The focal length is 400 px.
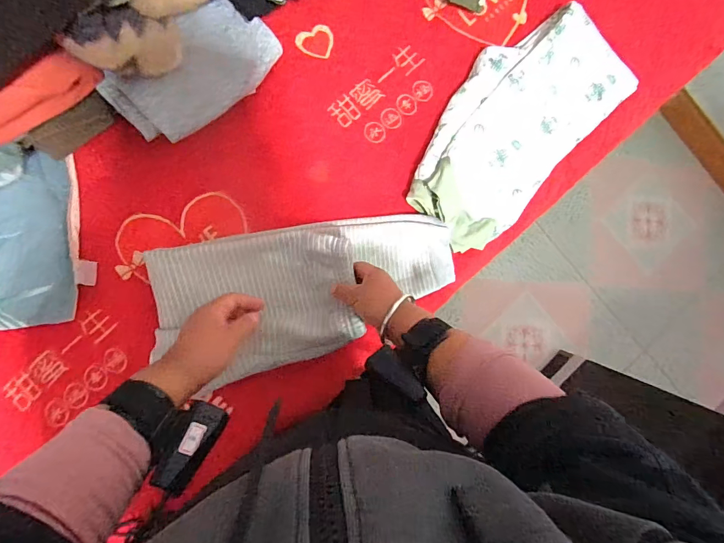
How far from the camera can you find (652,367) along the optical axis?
1.37 meters

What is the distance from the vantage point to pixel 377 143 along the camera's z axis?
59.3 centimetres

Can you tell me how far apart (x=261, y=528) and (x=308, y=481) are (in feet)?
0.10

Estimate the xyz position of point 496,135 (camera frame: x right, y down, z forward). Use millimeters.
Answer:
(201, -205, 579)

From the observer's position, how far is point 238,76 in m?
0.52

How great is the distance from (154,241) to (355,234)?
0.942 ft

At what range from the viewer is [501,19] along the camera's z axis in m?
0.60

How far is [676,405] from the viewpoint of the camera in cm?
94.7

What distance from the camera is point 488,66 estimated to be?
0.57m

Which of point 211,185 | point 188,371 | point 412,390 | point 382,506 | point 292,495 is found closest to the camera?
point 382,506

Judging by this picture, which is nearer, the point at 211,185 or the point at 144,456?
the point at 144,456

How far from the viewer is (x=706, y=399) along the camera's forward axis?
1.37 m

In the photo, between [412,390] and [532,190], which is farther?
[532,190]

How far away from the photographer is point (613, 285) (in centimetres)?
133.2

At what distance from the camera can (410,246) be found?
23.03 inches

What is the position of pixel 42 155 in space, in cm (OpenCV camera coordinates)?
(-43.3, -15.8, 53.5)

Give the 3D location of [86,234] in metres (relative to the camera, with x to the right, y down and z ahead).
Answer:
(-0.381, -0.053, 0.552)

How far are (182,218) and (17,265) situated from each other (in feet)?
0.67

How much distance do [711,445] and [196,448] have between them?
1.06m

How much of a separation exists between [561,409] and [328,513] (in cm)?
20.4

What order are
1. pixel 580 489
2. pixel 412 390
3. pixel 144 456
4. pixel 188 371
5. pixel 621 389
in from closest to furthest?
pixel 580 489 → pixel 144 456 → pixel 188 371 → pixel 412 390 → pixel 621 389

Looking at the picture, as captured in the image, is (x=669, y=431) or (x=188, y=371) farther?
(x=669, y=431)

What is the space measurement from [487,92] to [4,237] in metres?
0.68
